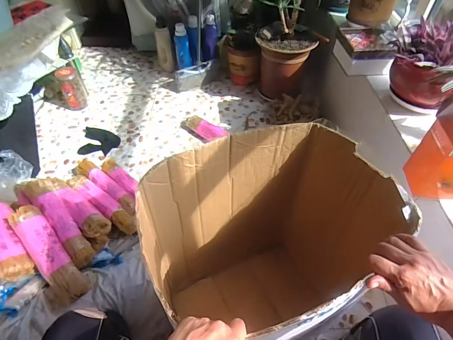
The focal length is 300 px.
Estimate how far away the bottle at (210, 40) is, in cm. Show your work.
Edges: (211, 14), (209, 60)
Actual size ≈ 26.0 cm
Size in pixels = √((211 − 209)² + (60 − 14)²) = 46 px
Depth = focal length × actual size ÷ size in pixels = 300 × 26.0 ÷ 46 = 169.6 cm
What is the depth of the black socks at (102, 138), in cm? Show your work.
Edges: (80, 147), (118, 147)
Actual size ≈ 17.8 cm
Size in pixels = 118 − 80 = 38 px
Depth = focal length × actual size ÷ size in pixels = 300 × 17.8 ÷ 38 = 140.5 cm
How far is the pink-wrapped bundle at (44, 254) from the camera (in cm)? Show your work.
Edges: (17, 209), (79, 297)
Actual size ≈ 32.5 cm
Size in pixels = √((79 − 17)² + (297 − 209)²) = 108 px
Depth = focal length × actual size ÷ size in pixels = 300 × 32.5 ÷ 108 = 90.3 cm
